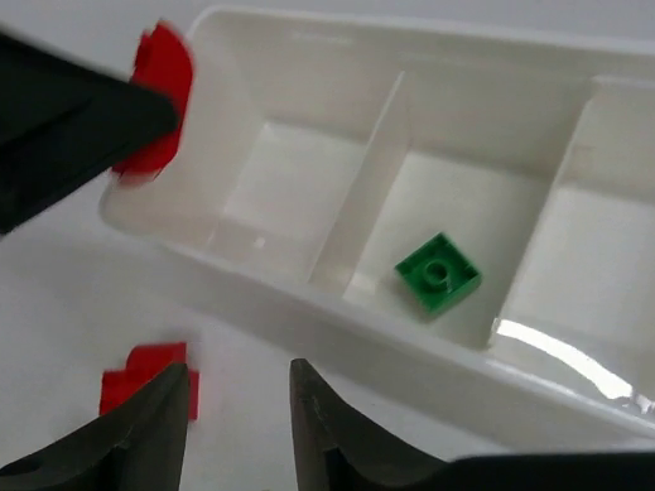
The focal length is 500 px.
> To land on the green brick at (439,277), should the white tray at (345,141) move up or down on screen?
Down
> With the gripper camera view in mind, would the green brick at (439,277) be narrower than 60 millimetres?
Yes
> Which lateral direction should the green brick at (439,277) be displaced in so that it is horizontally centred in the frame, the camera remaining stationary?
Left
